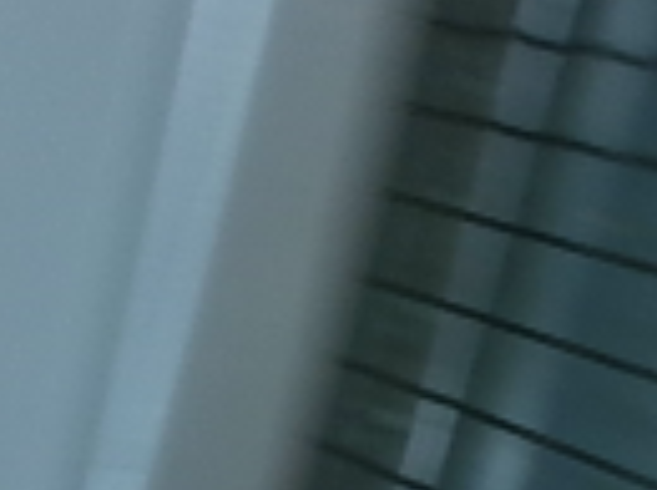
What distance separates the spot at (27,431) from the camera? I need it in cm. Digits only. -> 20.5
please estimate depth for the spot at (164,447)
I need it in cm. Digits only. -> 19.4
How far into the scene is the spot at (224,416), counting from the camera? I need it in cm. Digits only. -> 19.5
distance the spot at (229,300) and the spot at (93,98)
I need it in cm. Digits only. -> 3.5
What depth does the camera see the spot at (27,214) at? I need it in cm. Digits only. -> 21.3
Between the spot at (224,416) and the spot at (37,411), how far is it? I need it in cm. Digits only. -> 2.7
